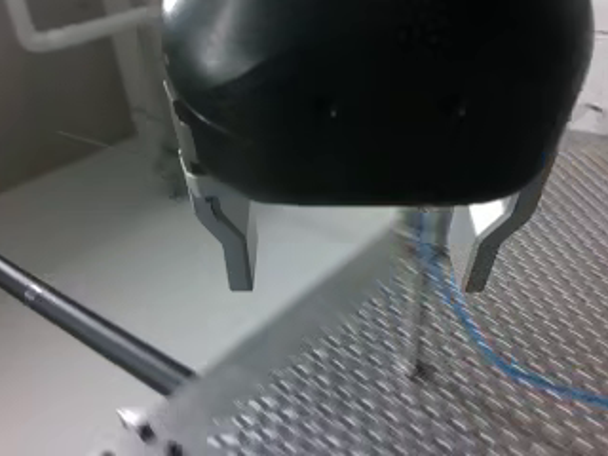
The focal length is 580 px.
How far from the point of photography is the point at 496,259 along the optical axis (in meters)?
0.55

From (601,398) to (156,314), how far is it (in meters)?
1.39

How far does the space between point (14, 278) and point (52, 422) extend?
85.1cm

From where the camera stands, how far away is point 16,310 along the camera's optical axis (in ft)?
5.62

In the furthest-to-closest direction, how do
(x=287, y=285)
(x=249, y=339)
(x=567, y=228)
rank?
(x=287, y=285)
(x=567, y=228)
(x=249, y=339)

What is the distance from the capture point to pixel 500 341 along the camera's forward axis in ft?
1.48

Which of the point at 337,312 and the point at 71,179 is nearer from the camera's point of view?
the point at 337,312

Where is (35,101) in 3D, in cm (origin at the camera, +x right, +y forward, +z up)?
(-108.6, 237.1, 51.0)

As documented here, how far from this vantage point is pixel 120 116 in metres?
2.65

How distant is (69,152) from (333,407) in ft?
7.94

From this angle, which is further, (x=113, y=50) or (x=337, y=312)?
(x=113, y=50)

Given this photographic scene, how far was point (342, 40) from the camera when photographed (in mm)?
75

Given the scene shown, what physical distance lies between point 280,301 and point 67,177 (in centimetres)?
133.1

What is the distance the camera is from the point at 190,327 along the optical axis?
61.40 inches

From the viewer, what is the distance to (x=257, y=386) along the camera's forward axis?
42.9 cm

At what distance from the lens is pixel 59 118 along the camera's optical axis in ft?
8.08

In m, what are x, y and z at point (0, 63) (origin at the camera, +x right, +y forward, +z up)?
(-1.155, 2.240, 0.626)

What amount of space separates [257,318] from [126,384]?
14.58 inches

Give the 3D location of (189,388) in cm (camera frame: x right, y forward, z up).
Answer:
(-8.6, 43.4, -12.1)

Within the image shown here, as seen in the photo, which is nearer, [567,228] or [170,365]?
[170,365]

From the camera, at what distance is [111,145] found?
267.0 cm

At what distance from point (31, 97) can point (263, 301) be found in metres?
1.42

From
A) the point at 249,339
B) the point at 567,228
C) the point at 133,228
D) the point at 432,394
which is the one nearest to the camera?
the point at 432,394
